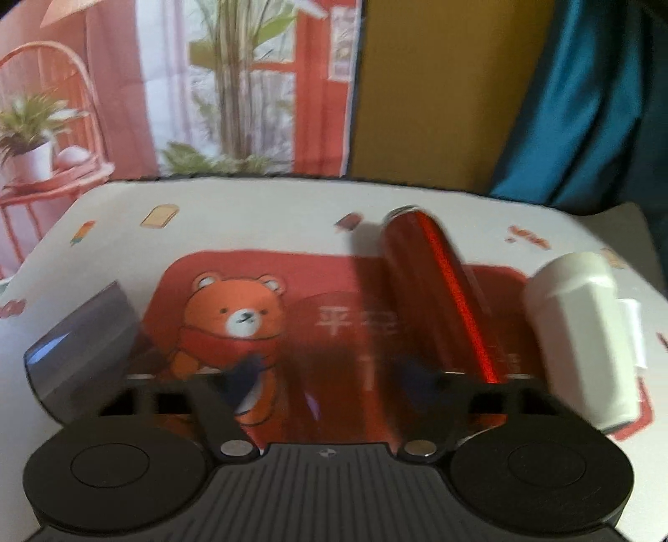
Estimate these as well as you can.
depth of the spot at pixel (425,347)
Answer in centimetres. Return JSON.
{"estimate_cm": 19.9}

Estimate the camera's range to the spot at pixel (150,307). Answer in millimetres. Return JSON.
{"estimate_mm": 239}

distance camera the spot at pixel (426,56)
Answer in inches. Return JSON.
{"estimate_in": 15.0}

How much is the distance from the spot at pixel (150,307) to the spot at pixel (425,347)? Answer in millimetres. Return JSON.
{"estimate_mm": 224}

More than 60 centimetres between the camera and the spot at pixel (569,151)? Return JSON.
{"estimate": false}

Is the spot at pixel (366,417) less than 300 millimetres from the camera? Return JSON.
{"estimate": true}

